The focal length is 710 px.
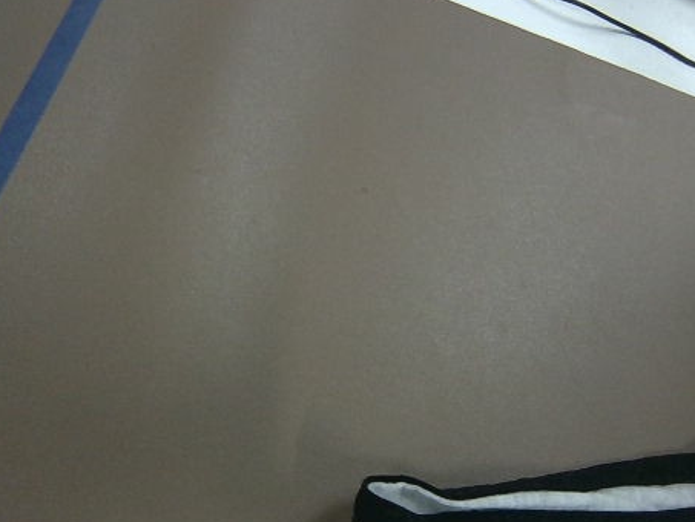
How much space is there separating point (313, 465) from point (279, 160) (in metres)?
0.113

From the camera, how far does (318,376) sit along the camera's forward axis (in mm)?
236

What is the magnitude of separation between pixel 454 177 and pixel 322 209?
0.060m

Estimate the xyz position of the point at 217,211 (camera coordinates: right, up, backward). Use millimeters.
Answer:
(-46, 18, -252)

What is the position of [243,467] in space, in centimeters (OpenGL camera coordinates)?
(-3.2, -6.3, -21.6)

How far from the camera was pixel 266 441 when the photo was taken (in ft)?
0.727

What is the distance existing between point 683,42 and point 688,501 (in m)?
0.410

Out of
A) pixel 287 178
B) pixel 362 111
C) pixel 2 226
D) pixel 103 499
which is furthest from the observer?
pixel 362 111

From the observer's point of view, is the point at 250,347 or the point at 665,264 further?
the point at 665,264

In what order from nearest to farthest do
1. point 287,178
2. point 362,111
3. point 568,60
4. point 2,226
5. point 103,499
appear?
1. point 103,499
2. point 2,226
3. point 287,178
4. point 362,111
5. point 568,60

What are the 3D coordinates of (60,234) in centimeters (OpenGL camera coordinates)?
(-9.3, 0.9, -23.3)

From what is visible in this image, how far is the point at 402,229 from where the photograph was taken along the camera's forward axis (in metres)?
0.271

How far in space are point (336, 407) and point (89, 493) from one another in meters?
0.079

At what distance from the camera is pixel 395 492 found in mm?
220

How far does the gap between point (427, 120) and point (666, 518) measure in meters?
0.175

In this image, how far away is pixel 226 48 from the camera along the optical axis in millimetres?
286

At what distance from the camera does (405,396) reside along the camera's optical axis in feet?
0.792

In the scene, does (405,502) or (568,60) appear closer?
(405,502)

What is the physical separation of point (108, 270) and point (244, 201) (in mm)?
54

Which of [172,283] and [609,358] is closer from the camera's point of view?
[172,283]

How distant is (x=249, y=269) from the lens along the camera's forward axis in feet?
0.807

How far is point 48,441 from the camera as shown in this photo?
205mm

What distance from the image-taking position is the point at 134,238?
23.9 centimetres
